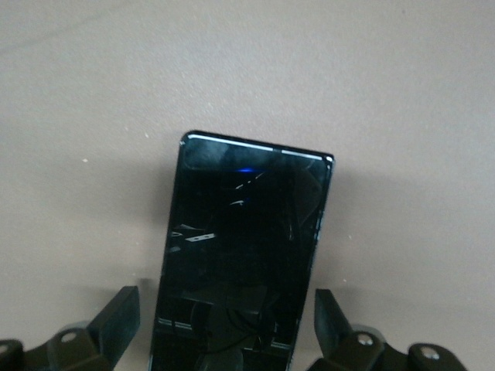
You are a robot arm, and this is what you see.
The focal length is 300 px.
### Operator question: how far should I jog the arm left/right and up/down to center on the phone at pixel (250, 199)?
11 millimeters to the right, 57 millimeters up

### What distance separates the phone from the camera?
138 millimeters

